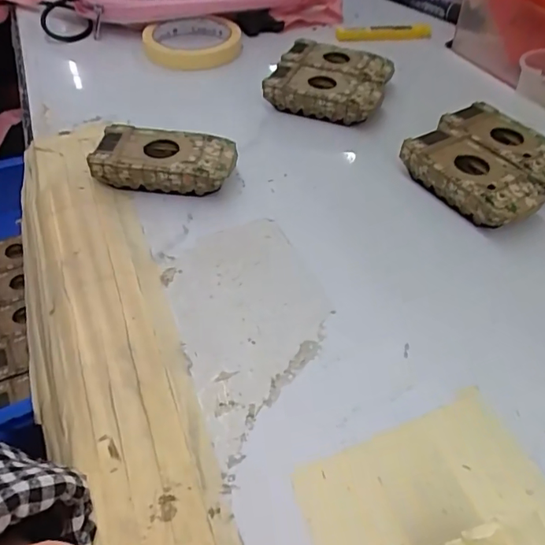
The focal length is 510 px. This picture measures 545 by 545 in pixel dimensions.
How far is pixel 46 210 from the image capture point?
1.106 ft

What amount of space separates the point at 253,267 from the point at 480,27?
1.297ft

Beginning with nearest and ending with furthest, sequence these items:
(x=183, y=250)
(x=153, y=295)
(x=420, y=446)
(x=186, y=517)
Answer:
(x=186, y=517), (x=420, y=446), (x=153, y=295), (x=183, y=250)

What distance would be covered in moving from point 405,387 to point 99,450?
151 mm

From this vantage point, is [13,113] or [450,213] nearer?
[450,213]

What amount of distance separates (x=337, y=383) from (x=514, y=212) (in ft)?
0.55

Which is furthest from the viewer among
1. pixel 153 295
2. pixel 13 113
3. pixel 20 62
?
pixel 13 113

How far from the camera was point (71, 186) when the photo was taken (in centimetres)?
36.2

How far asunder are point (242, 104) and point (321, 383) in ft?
1.37

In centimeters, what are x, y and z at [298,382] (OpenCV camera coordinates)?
(1.4, 5.7, 26.3)

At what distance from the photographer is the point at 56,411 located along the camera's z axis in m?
0.25

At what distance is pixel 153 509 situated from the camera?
21.8cm

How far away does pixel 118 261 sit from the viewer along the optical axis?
307mm

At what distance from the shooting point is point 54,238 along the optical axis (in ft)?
1.06

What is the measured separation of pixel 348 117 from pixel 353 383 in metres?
0.24

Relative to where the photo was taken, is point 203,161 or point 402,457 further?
point 203,161

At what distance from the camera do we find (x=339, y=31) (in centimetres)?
53.8

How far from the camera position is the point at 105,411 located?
0.24 meters

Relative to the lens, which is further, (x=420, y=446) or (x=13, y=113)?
(x=13, y=113)

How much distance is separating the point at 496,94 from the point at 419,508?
0.44 metres

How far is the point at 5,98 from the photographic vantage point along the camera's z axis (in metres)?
0.76

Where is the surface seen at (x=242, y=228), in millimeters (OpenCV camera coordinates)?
(-20, -30, 342)

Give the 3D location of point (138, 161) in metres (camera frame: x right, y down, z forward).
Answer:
(-0.092, -0.076, 0.348)
